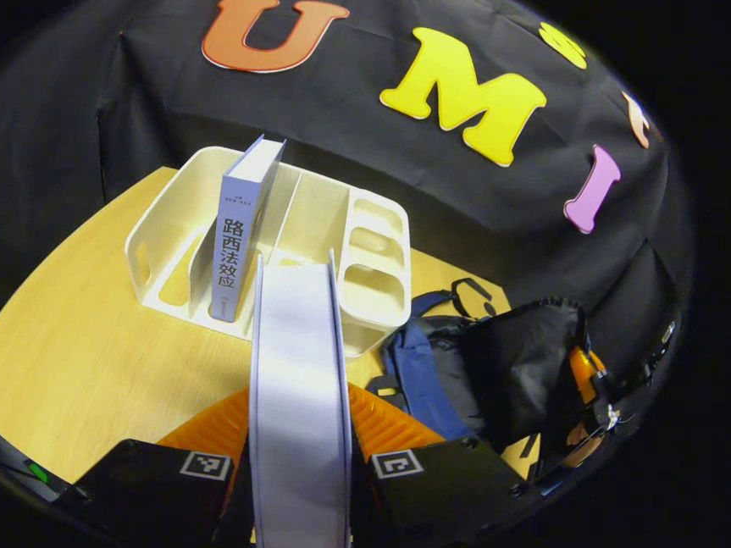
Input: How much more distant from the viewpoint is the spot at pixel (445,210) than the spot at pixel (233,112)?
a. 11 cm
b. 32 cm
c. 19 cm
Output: c.
